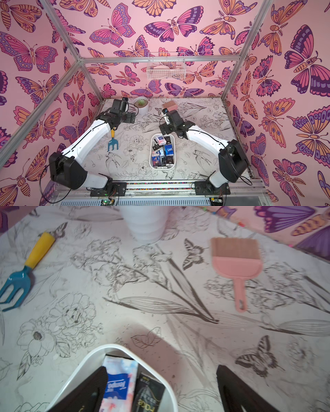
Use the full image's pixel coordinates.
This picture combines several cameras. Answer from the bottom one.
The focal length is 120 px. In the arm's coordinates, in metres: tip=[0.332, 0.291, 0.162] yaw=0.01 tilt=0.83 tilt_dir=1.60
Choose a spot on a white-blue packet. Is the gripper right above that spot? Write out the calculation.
White-blue packet: at (118, 377)
Spot straight below the gripper: (164, 362)
Gap right in the picture ≈ -0.069 m
Gap up in the picture ≈ -0.017 m
Picture right, in the arm's axes = (cos(yaw), sin(yaw)) = (cos(0.01), sin(0.01)) = (1.000, 0.010)
Picture up, in the arm's axes = (-sin(yaw), cos(yaw)) = (-0.010, 1.000)
Move = gap right × picture right + gap up × picture up = -0.069 × (1.000, 0.010) + (-0.017) × (-0.010, 1.000) = (-0.069, -0.018) m
New position = tip + move = (0.332, 0.291) + (-0.069, -0.018) = (0.263, 0.273) m
Length of the move = √((-0.069)² + (-0.018)²) = 0.071 m
Lined up (within 0.02 m)? 0.071 ≥ 0.02, so no
